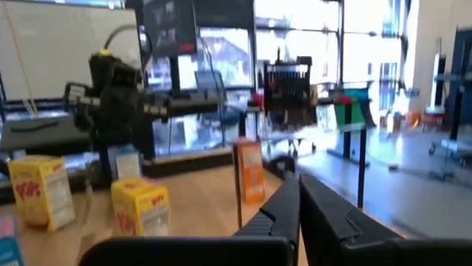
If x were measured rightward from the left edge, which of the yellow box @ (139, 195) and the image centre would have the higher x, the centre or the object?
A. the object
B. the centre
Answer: B
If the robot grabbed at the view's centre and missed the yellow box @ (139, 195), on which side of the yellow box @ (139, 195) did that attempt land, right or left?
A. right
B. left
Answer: A
